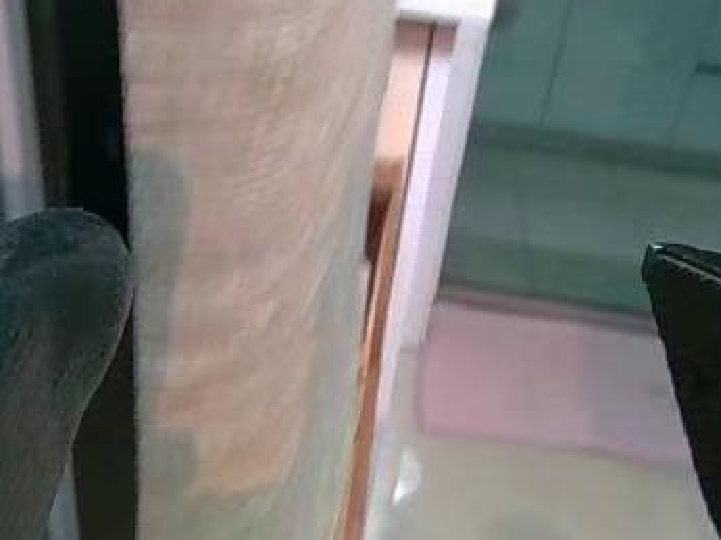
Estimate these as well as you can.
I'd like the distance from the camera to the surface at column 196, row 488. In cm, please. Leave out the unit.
15.1
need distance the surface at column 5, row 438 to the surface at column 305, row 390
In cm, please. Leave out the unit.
8.6
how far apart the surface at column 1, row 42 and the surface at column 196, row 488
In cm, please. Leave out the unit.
8.6
